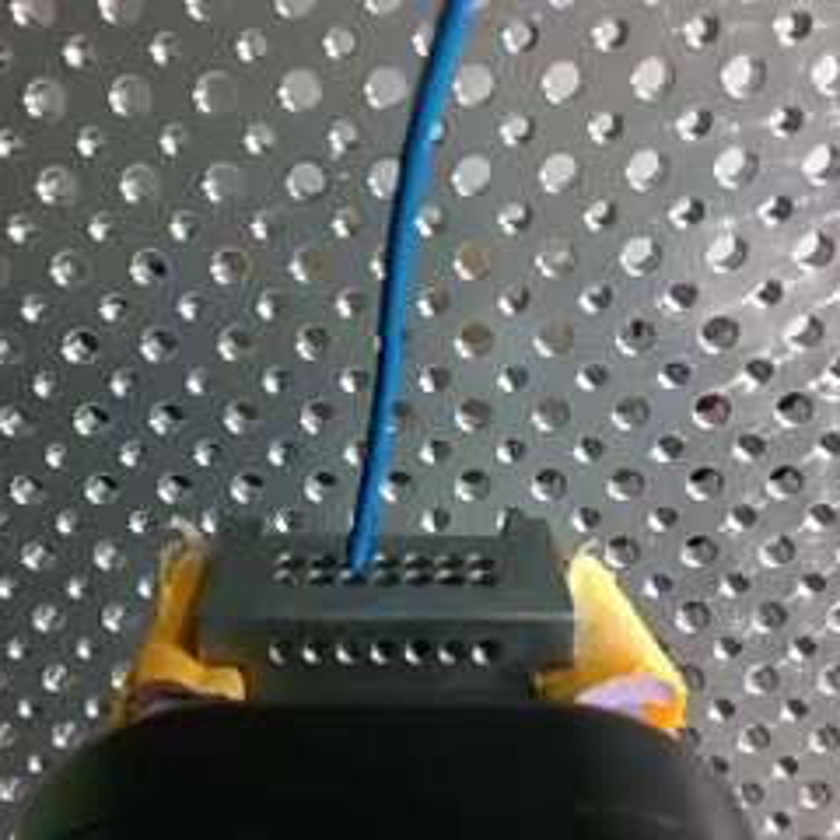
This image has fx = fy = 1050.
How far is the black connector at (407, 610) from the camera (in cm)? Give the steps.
Actual size ≈ 4.4 cm
Edges: (197, 610), (572, 610)
Size in the image = 572 − 197 = 375 px
Distance = focal length × actual size / size in the image = 1050 × 4.4 / 375 = 12.3 cm
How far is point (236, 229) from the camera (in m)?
0.257
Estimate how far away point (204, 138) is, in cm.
24.9
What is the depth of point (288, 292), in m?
0.262
